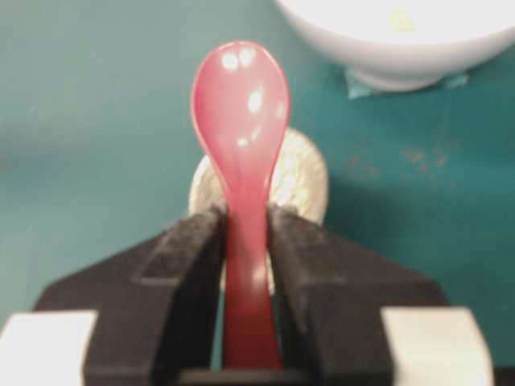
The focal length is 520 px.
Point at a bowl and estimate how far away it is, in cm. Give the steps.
Pixel: (402, 60)
Edges: (316, 49), (506, 49)
Size in pixels = 506 - 316 = 190 px
True size ≈ 8.9 cm
Depth = focal length × true size / size in pixels = 520 × 8.9 / 190 = 24.4 cm
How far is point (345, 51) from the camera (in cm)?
24.3
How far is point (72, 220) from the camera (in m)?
0.279
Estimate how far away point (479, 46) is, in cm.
22.8
